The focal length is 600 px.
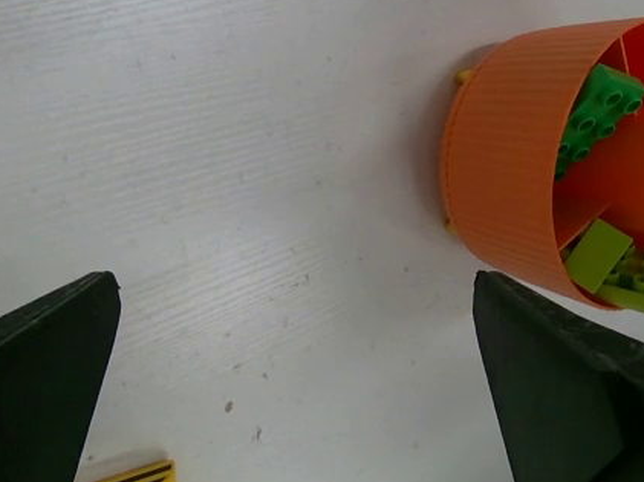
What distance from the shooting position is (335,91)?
1.012ft

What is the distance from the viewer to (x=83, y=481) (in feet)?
0.933

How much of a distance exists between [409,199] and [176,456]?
188 mm

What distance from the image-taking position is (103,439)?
11.23 inches

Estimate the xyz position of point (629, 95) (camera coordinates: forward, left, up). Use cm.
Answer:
(26.8, -13.9, 6.6)

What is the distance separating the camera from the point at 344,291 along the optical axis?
0.340 meters

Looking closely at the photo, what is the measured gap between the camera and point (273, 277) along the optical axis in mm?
314

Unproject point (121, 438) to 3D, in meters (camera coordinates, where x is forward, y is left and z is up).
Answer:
(0.290, 0.097, -0.095)

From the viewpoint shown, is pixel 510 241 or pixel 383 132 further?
pixel 383 132

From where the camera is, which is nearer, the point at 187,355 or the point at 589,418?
the point at 589,418

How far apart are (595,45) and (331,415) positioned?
0.241m

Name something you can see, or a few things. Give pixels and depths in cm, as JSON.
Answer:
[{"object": "bowl", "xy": [517, 166], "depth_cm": 28.1}]

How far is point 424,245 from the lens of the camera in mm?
364

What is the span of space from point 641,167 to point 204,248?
0.208m

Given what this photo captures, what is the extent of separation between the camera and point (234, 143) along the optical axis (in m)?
0.287

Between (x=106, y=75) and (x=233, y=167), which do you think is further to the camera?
(x=233, y=167)

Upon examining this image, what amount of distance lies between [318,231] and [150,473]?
148 mm

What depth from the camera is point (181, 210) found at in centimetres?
28.0
